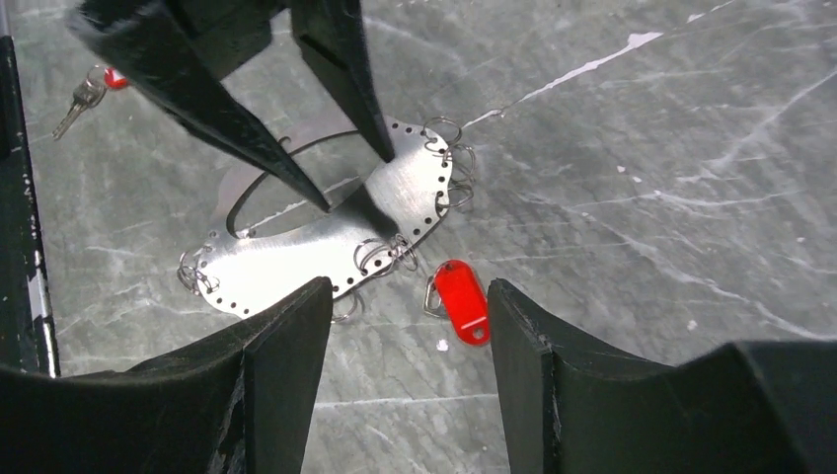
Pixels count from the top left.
If a pointer landed on the key at 88,94 when it was meant for the red tag at 457,285, which direction would correct it, left or right?

right

To widen the gap between the red tag at 457,285 and the key at 88,94 by moving only the red tag at 457,285, should it be shoved right or left in the image?

right

If this photo were flipped upside down, would the red tag at 457,285 appear below the key at 88,94?

no

